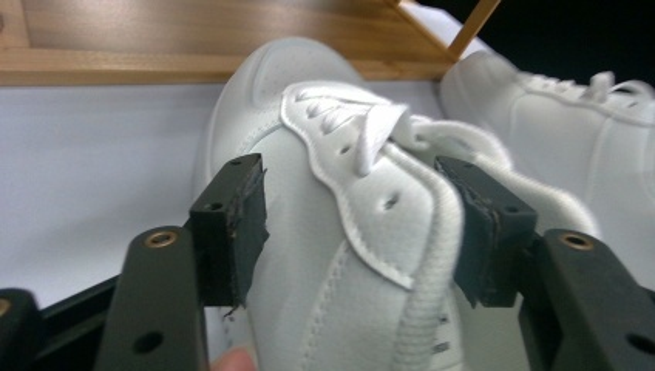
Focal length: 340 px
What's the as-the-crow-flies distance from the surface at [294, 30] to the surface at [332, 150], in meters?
0.258

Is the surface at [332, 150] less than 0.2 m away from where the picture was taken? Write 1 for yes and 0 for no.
1

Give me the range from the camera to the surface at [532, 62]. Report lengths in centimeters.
110.5

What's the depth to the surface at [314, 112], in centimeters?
13.3

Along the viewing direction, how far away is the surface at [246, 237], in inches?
3.4

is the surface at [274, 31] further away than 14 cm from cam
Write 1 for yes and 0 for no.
1

